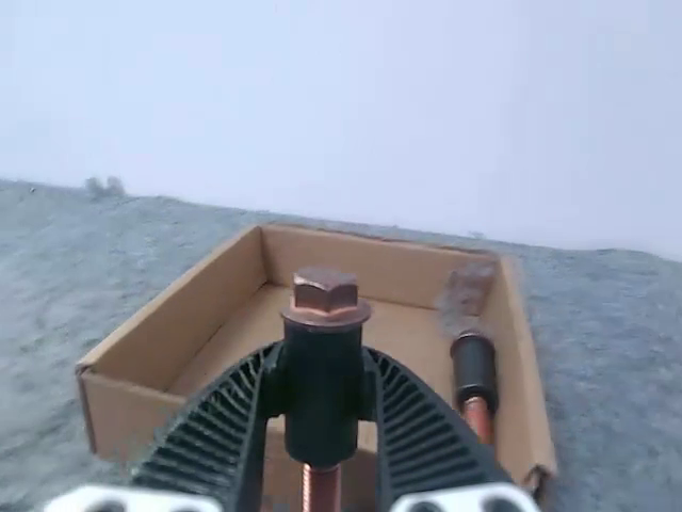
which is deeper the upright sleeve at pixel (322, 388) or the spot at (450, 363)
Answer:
spot at (450, 363)
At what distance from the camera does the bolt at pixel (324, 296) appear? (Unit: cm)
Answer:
10.8
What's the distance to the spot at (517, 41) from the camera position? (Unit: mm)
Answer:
345
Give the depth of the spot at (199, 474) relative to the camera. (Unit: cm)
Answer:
7.9
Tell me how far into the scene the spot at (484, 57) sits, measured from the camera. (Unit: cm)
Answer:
35.4
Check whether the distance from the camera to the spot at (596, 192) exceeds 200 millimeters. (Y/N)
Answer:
Y
